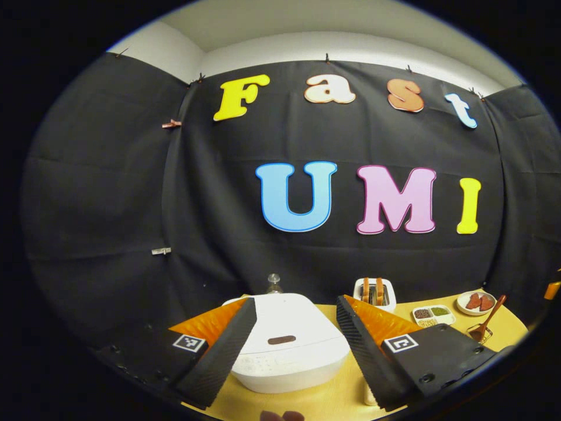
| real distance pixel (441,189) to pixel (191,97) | 1391 millimeters |
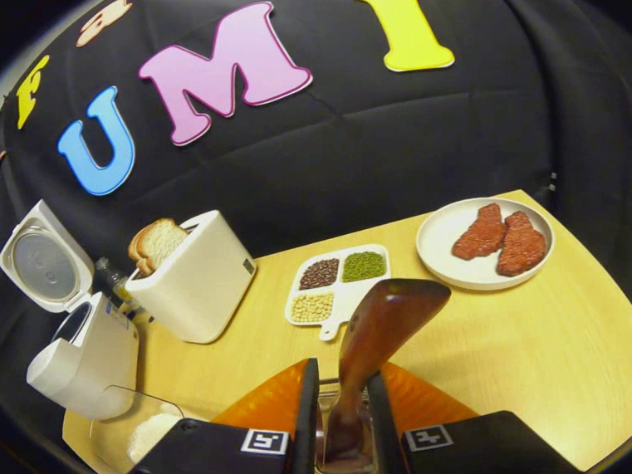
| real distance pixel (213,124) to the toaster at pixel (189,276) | 377 millimeters |
